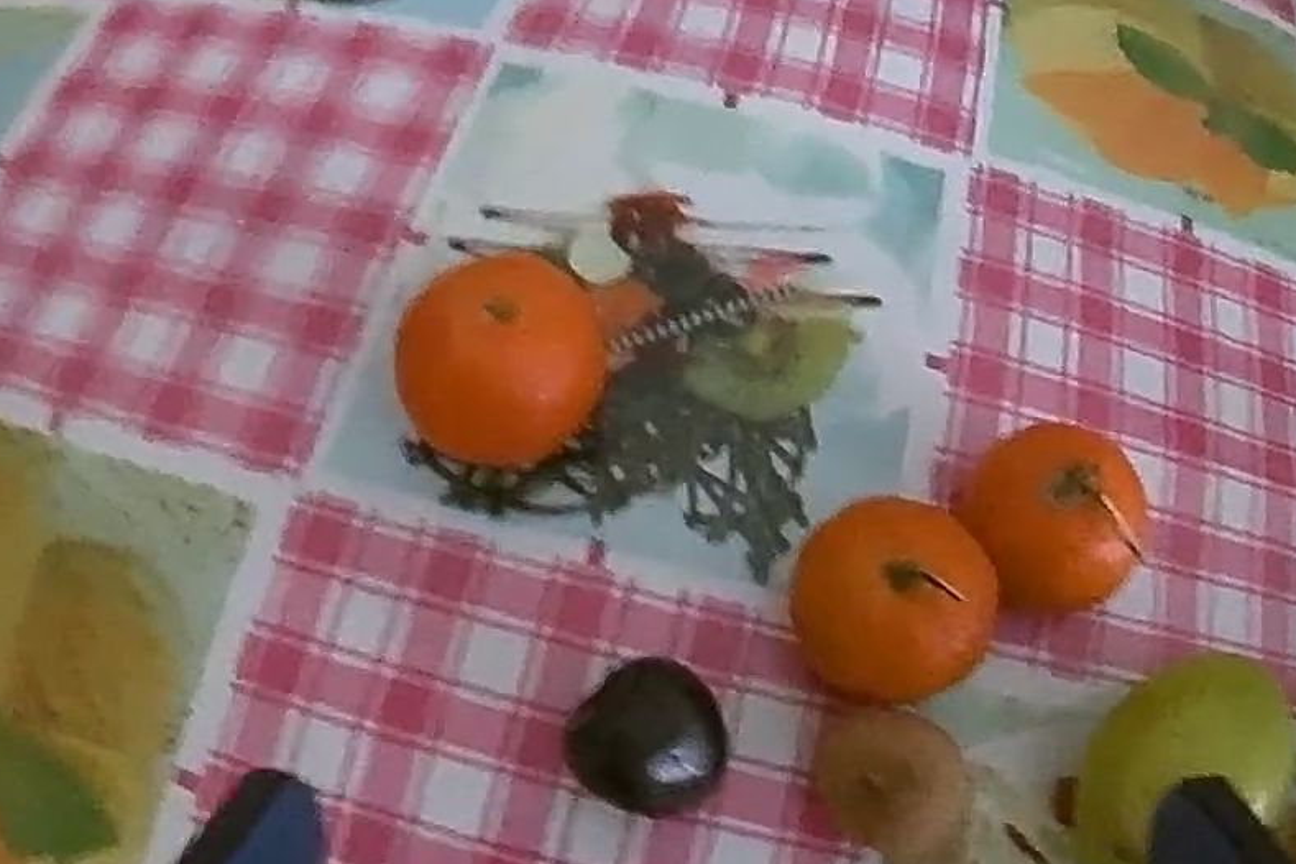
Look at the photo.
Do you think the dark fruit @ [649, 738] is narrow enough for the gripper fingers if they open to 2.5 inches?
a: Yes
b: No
a
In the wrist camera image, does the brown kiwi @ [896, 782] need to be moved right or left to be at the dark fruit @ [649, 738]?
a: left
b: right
a
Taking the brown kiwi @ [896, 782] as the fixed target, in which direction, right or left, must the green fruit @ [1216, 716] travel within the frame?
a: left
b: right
a
